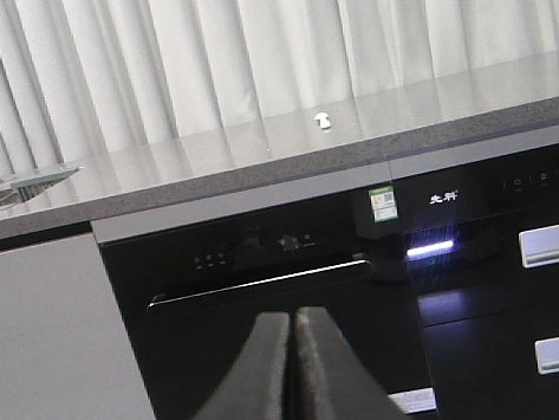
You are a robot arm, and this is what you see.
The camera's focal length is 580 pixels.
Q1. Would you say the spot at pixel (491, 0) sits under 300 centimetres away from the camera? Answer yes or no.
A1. Yes.

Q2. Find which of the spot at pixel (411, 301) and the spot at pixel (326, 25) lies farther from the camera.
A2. The spot at pixel (326, 25).

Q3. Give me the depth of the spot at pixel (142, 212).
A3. 108.0 centimetres.

